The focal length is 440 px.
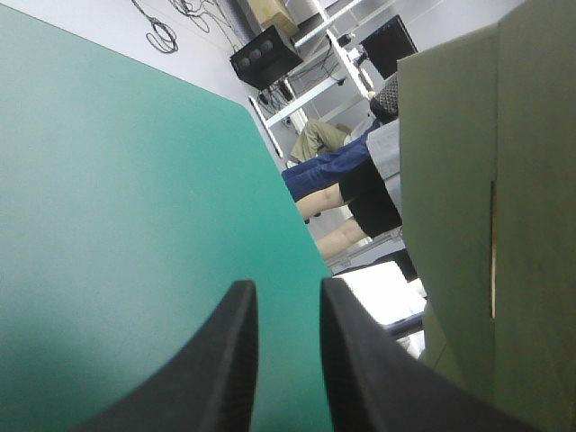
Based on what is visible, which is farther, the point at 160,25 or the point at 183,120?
the point at 160,25

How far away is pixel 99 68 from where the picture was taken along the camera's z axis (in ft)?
1.780

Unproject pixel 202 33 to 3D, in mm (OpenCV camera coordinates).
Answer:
(-649, -1279, 3573)

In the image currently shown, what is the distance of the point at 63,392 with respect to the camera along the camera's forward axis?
306 mm

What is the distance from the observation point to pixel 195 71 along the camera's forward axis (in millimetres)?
3075

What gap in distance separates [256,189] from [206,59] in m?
2.833

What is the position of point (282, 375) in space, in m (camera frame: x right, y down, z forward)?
(-0.003, 0.220, 0.538)

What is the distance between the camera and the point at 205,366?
7.7 cm

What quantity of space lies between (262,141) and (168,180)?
1.252 ft

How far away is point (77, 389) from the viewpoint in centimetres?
31.7

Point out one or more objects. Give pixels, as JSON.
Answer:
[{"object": "box", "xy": [486, 226]}]

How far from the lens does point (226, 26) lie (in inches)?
166.34

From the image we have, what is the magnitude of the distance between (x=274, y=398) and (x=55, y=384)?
0.879 feet

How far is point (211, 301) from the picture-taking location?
0.495m

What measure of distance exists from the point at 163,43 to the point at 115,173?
261.5cm

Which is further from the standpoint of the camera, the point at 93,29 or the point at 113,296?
the point at 93,29

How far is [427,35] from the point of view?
4.168 meters

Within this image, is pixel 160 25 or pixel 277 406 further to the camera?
pixel 160 25
